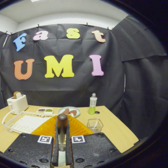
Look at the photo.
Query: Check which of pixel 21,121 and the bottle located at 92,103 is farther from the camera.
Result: the bottle located at 92,103
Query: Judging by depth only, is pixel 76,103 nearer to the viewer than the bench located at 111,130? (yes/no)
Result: no
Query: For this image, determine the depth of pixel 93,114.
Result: about 598 mm
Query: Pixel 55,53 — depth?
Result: about 768 mm
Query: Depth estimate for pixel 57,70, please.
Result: about 786 mm
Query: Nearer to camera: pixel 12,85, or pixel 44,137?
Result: pixel 44,137
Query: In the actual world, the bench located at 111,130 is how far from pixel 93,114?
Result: about 267 mm
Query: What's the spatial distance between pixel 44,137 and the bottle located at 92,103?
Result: about 575 mm
